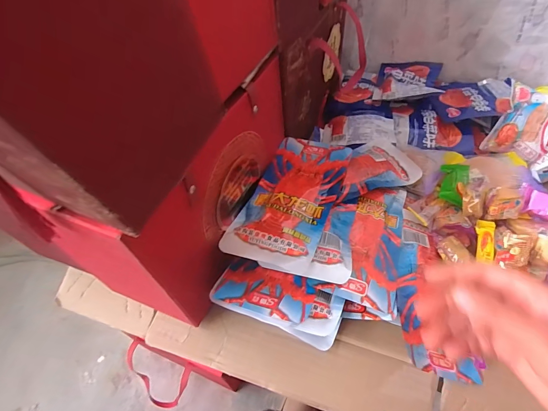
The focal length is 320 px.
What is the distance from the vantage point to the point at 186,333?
1.254ft

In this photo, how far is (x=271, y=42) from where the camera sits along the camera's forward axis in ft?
1.104

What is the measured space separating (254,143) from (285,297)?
17.3 centimetres

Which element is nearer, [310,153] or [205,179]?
[205,179]

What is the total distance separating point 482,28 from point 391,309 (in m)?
0.520

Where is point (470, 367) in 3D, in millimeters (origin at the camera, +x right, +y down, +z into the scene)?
(211, 174, 326)

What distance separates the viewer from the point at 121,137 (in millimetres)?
213

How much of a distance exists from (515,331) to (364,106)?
0.438 meters

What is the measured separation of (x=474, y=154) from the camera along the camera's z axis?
0.489 m

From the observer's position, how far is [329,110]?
0.581 metres

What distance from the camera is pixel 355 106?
562 millimetres

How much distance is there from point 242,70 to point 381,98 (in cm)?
33.0

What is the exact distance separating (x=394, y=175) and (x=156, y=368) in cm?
68.5

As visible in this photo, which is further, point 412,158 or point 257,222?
point 412,158

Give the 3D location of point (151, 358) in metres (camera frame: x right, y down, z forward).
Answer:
(-0.272, 0.345, 0.766)

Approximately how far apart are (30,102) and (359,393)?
1.171 feet

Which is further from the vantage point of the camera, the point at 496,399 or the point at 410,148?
the point at 410,148

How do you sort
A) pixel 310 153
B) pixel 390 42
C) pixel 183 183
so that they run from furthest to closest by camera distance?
1. pixel 390 42
2. pixel 310 153
3. pixel 183 183

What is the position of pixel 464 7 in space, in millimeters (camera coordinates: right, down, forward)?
(324, -338, 516)

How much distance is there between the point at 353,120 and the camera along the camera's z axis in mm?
525

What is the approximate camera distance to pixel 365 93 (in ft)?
1.848

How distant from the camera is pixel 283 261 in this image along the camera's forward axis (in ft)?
1.066

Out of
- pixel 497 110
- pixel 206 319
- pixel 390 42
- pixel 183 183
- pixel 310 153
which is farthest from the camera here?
pixel 390 42
